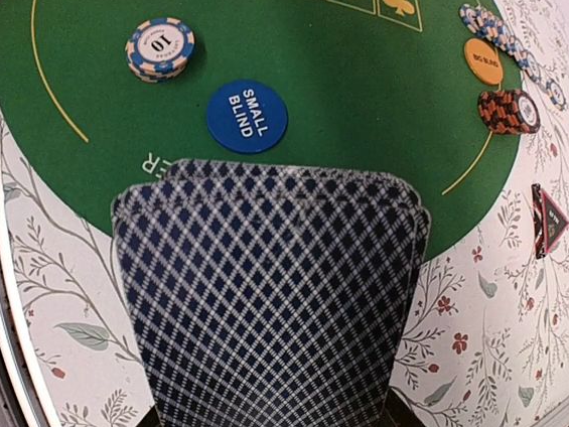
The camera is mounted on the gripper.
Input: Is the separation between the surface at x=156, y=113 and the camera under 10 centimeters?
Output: no
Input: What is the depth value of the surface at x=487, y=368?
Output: 22.6 centimeters
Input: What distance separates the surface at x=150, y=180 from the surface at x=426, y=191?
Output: 18.0 centimeters
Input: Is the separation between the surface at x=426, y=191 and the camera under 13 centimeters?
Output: no
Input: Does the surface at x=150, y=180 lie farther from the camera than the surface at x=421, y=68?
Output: no
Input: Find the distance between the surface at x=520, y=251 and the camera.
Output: 24.8 centimeters
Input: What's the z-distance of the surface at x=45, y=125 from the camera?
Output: 16.9 centimeters
